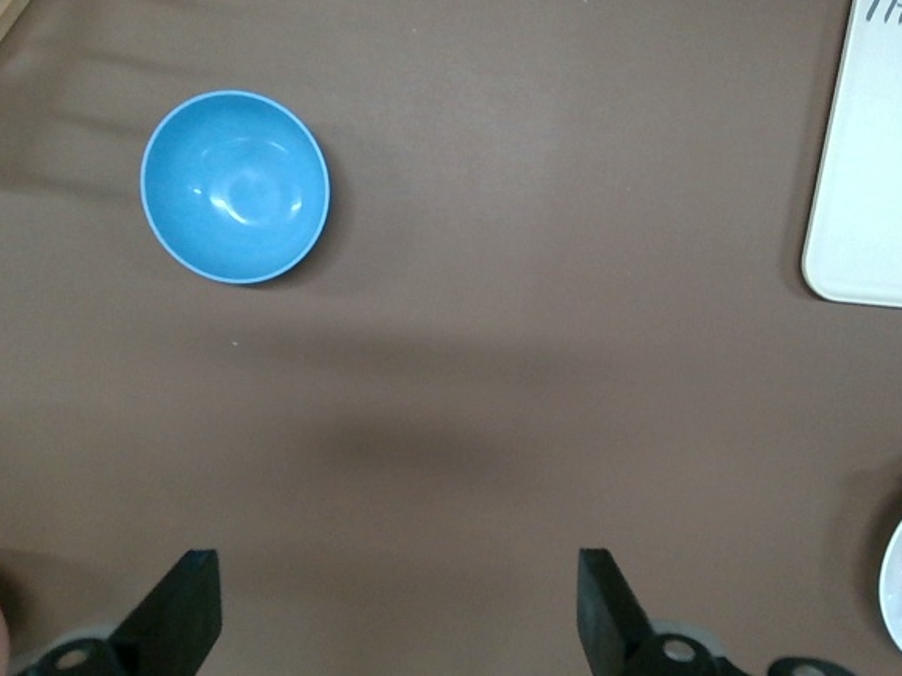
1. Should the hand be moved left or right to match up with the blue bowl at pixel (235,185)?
left
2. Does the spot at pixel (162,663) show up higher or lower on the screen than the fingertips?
lower
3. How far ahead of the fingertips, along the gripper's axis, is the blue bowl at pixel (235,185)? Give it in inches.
approx. 13 in
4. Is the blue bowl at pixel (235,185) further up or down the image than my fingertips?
up
